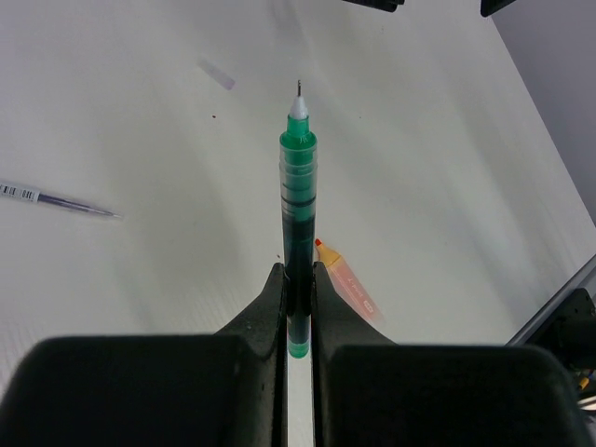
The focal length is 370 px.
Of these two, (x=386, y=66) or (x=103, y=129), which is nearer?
(x=103, y=129)

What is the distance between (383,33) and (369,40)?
0.032 metres

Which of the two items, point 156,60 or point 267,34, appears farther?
point 267,34

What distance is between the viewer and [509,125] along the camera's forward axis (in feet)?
1.857

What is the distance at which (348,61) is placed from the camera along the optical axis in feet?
1.401

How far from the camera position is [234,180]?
1.045 feet

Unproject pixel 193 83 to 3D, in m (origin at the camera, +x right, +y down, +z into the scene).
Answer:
(-0.098, -0.126, 0.324)

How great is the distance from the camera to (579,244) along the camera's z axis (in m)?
0.572

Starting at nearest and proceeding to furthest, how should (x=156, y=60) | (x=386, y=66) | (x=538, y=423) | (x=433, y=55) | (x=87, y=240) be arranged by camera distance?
(x=538, y=423)
(x=87, y=240)
(x=156, y=60)
(x=386, y=66)
(x=433, y=55)

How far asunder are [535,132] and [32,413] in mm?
717

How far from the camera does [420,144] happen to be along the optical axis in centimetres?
44.9

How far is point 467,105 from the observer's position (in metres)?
0.523

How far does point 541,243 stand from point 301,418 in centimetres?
55.2

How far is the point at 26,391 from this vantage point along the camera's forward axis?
32 millimetres

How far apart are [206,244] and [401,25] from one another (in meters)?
0.413

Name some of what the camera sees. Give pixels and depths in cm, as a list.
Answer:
- dark green pen (298, 196): 10.4 cm
- pale orange pen (346, 282): 33.3 cm
- barcode label (19, 193): 23.9 cm

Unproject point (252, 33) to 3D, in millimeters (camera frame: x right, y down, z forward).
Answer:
(-52, -196, 371)

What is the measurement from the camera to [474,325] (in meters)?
0.413
